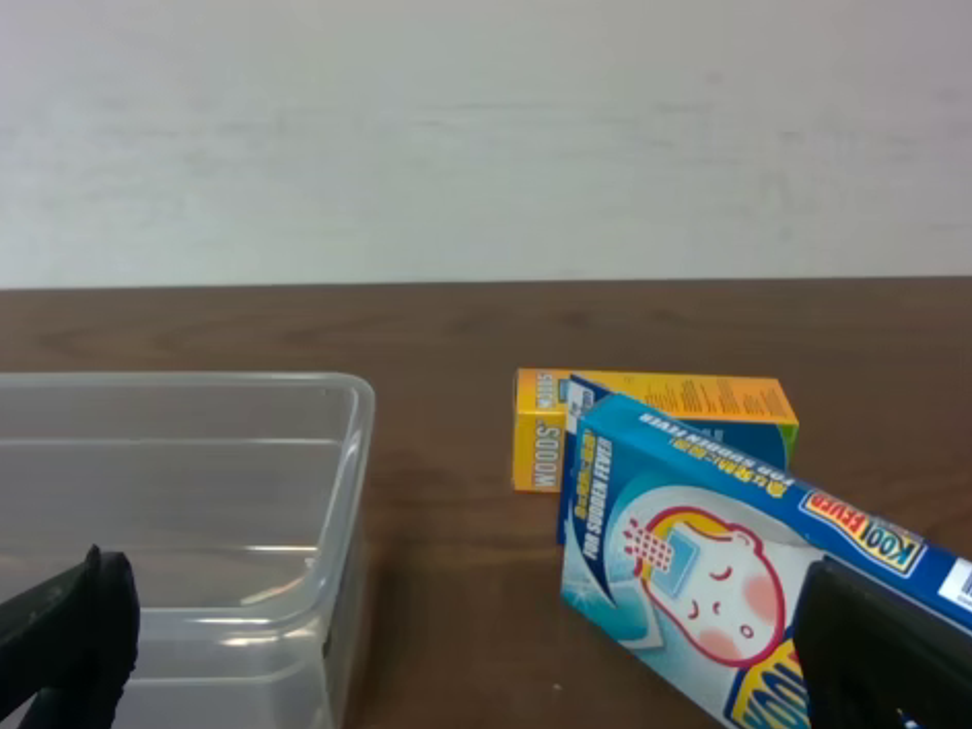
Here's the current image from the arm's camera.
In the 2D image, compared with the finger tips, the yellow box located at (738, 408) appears higher.
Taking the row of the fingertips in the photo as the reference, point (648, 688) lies below it.
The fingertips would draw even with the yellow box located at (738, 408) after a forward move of 0.226 m.
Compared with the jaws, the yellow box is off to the right.
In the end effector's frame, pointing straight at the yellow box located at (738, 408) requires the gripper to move down.
